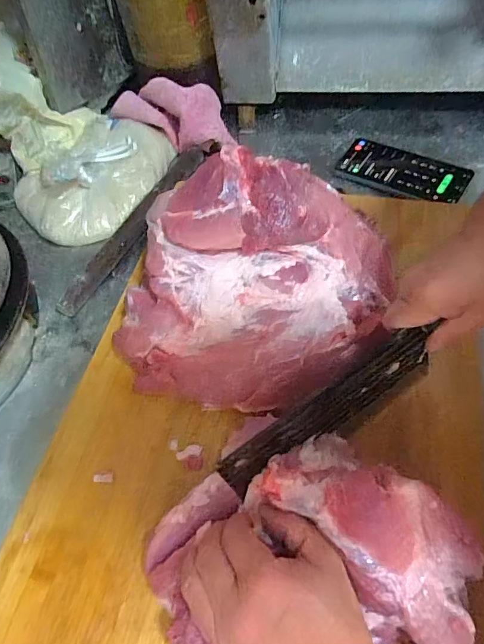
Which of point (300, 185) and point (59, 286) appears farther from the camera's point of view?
point (59, 286)

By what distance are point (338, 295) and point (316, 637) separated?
25.4 cm

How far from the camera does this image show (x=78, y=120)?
1.982 feet

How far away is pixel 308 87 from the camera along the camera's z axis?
61.8cm

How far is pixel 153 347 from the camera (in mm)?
389

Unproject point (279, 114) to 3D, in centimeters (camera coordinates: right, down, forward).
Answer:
(5.5, -31.8, 63.4)

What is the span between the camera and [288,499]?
28.9cm

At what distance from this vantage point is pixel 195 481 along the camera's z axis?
0.374 metres

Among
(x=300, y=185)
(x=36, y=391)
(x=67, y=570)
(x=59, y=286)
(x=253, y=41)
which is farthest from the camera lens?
(x=253, y=41)

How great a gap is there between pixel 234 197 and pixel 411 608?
0.336 meters

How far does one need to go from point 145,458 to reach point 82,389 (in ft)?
0.324

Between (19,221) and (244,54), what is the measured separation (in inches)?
15.73

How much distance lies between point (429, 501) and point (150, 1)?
25.91 inches

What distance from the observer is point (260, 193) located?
39.4cm

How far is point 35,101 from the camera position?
1.839 ft

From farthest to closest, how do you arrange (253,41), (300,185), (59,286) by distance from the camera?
1. (253,41)
2. (59,286)
3. (300,185)

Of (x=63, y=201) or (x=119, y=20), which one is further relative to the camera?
(x=119, y=20)

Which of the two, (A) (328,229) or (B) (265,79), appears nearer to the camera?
(A) (328,229)

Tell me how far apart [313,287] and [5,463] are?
1.124 feet

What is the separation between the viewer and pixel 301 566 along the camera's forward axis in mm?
258

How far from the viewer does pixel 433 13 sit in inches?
22.19

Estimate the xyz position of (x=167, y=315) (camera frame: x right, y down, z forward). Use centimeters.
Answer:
(-6.9, -0.8, 39.1)

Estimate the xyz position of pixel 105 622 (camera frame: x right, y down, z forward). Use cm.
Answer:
(-10.2, 22.2, 32.4)
